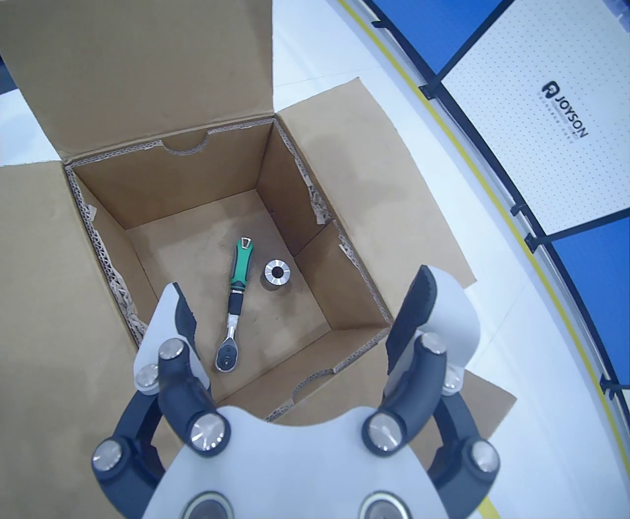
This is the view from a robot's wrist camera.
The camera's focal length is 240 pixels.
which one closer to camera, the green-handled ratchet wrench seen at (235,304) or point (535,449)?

the green-handled ratchet wrench seen at (235,304)

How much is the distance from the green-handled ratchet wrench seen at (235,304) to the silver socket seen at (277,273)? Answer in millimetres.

75 millimetres

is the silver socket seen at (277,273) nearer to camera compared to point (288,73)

yes

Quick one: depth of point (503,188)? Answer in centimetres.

185 centimetres

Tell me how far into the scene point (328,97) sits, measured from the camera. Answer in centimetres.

30 centimetres

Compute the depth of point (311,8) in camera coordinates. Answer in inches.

70 inches

